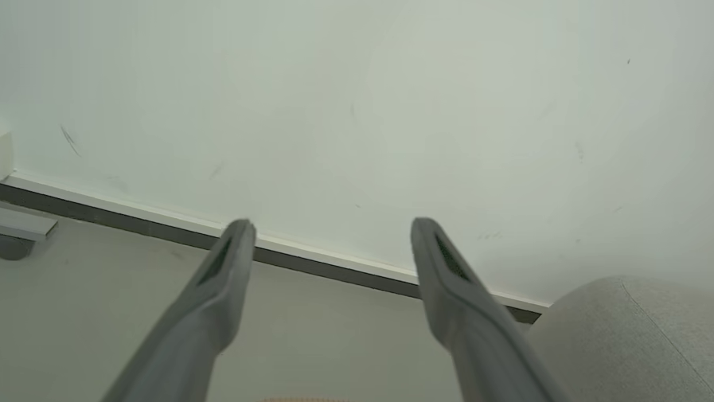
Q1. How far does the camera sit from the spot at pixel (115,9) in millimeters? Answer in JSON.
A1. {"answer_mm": 550}

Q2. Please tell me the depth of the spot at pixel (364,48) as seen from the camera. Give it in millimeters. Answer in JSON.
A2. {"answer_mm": 615}

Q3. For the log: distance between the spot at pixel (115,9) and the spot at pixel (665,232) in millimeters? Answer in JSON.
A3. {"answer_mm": 1129}

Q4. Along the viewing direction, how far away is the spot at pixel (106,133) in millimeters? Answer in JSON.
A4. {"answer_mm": 647}

